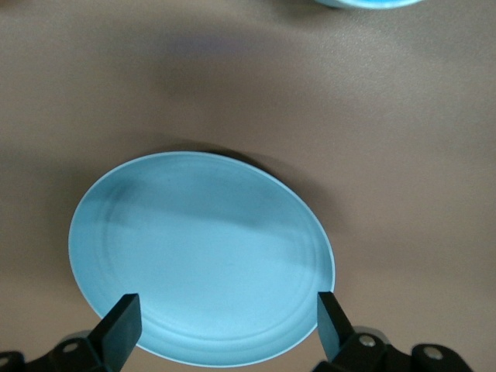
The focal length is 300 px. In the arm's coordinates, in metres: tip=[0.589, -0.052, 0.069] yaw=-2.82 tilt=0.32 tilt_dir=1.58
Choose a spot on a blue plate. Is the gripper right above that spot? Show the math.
Blue plate: at (225, 255)
Spot straight below the gripper: (243, 229)
Error right in the image ≈ -0.015 m
Error up in the image ≈ -0.025 m
Image right, in the arm's axes = (cos(yaw), sin(yaw)) = (cos(-2.82), sin(-2.82)) = (-0.949, -0.316)
Image up, in the arm's axes = (-sin(yaw), cos(yaw)) = (0.316, -0.949)
Move = error right × image right + error up × image up = -0.015 × (-0.949, -0.316) + (-0.025) × (0.316, -0.949) = (0.006, 0.028) m
Goal = tip + move = (0.589, -0.052) + (0.006, 0.028) = (0.595, -0.024) m
Length of the move = √(0.006² + 0.028²) = 0.029 m
Lined up (within 0.02 m)? 0.029 ≥ 0.02, so no
